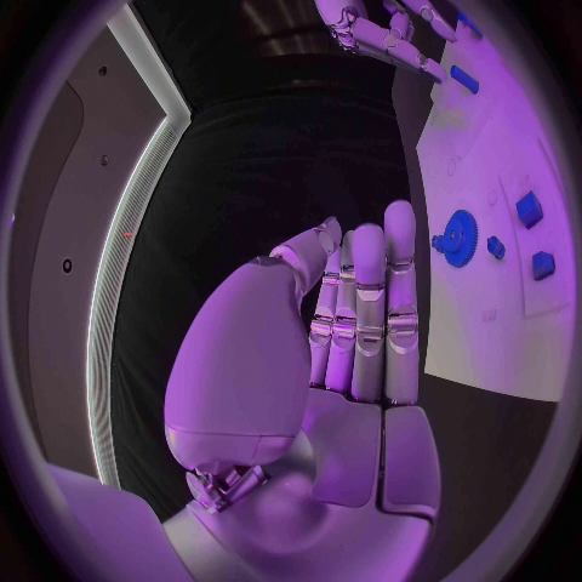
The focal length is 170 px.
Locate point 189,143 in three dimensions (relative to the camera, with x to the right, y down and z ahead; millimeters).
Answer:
(-1055, -1214, 1235)

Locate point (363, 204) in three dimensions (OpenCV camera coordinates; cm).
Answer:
(29.0, -29.4, 62.0)

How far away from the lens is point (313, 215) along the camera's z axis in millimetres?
672

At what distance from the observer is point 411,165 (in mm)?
286

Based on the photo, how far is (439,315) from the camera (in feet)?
0.612

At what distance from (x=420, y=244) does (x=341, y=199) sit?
0.460 meters

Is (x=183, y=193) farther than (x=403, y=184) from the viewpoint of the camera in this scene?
Yes

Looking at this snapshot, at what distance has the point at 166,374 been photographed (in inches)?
30.71

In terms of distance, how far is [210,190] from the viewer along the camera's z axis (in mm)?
911

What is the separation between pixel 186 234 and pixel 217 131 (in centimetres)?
83.1

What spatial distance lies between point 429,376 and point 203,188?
4.258ft

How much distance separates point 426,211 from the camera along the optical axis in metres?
0.238

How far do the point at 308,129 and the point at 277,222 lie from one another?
0.535m

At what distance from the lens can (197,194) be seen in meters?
0.954

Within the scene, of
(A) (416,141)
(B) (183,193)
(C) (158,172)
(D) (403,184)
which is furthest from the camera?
(C) (158,172)

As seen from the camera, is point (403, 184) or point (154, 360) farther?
point (154, 360)

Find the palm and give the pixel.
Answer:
(357, 351)

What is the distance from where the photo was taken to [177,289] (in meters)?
0.847
